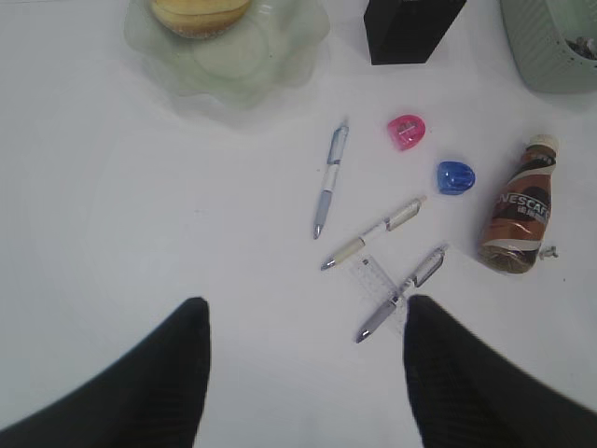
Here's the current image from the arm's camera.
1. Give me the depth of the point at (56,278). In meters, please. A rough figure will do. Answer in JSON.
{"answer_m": 0.45}
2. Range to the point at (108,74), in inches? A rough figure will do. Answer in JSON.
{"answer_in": 20}
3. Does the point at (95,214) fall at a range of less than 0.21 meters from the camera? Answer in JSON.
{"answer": false}
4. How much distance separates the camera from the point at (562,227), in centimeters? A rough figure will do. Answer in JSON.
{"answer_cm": 54}
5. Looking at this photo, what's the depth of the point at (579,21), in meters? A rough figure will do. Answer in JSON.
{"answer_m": 0.63}
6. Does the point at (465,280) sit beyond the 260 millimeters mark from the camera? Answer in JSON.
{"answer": true}
